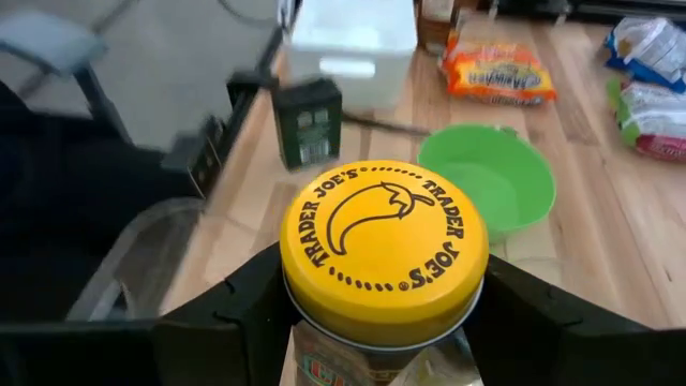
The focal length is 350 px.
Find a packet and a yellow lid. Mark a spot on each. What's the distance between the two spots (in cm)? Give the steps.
Packet: at (649, 107), depth: about 37.7 cm
Yellow lid: at (384, 239), depth: about 7.6 cm
Offset in the image plane: about 34.2 cm
Depth offset = 37.7 - 7.6 = 30.1 cm
Distance = sqrt(offset in the image plane^2 + depth offset^2) = sqrt(34.2^2 + 30.1^2) = 45.6 cm
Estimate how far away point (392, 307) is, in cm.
6.6
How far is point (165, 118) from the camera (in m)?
1.553
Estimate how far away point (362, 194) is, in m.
0.087
